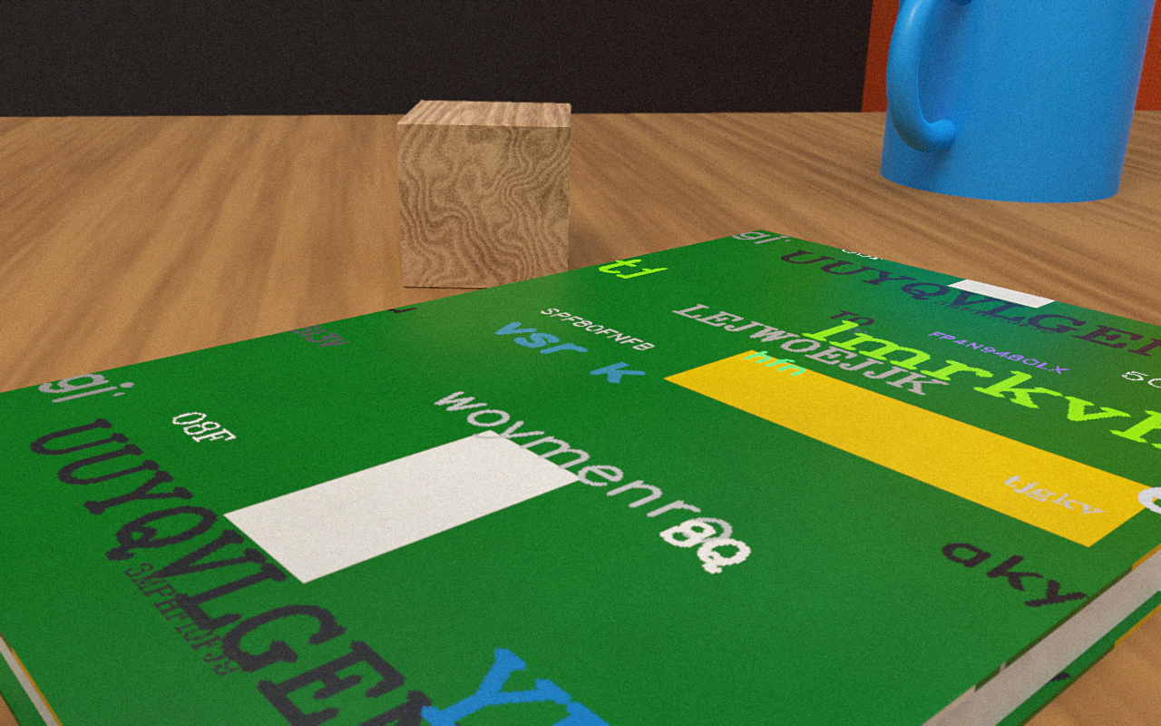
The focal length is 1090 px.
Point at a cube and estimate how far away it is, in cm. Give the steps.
Position in the image: (482, 192)
Endpoints: (399, 195), (569, 195)
Apparent span = 569 - 399 = 170 px
Physical span: about 4.0 cm
Depth = focal length * physical span / apparent span = 1090 * 4.0 / 170 = 25.6 cm
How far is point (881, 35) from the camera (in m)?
3.55
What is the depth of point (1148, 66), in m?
2.79
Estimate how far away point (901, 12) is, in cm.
35.7
